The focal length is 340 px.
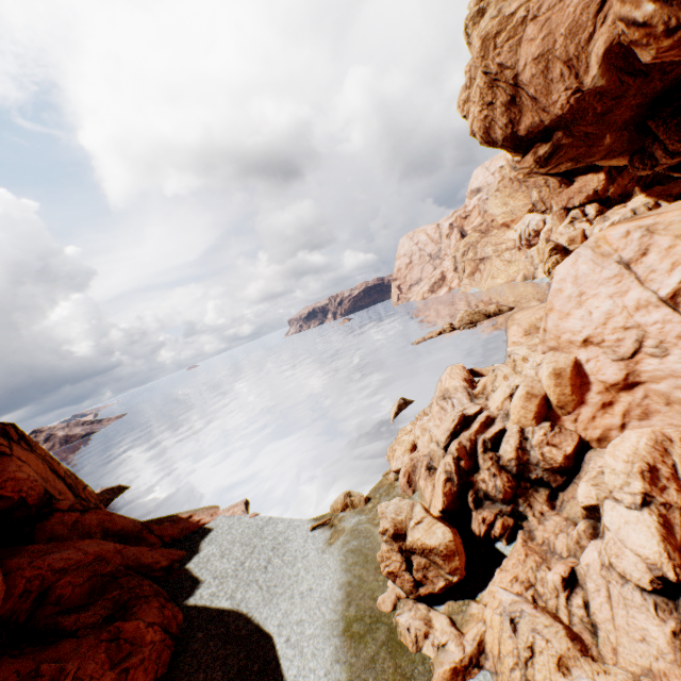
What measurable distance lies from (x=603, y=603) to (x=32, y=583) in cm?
2084

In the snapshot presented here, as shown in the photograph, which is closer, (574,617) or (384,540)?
(574,617)

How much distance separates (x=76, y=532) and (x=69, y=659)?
1121cm

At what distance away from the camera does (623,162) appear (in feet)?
169

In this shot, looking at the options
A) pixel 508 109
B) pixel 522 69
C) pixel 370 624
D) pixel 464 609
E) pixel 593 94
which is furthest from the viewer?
pixel 508 109

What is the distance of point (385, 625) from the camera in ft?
39.5

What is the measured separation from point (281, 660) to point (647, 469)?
1296 cm

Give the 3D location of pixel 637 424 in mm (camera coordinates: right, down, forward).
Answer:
(10645, 2990, 12188)

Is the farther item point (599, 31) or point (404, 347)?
point (404, 347)

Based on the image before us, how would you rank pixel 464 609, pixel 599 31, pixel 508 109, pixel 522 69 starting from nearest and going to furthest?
pixel 464 609
pixel 599 31
pixel 522 69
pixel 508 109

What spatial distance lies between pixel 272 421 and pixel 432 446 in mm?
33516

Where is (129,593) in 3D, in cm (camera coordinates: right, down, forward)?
(-900, 1077, 1452)

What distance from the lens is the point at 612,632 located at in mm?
8352

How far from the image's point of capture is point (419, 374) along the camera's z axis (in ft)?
137

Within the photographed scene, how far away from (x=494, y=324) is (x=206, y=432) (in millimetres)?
48559

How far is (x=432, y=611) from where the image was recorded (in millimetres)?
11781

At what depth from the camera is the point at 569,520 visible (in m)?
12.0

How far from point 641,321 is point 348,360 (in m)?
57.9

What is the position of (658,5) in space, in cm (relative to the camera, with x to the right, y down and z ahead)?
(842, -887, 902)

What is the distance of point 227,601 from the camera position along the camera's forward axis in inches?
597

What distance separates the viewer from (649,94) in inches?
1209

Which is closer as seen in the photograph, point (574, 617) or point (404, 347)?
point (574, 617)

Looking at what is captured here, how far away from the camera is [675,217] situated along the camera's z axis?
421 inches
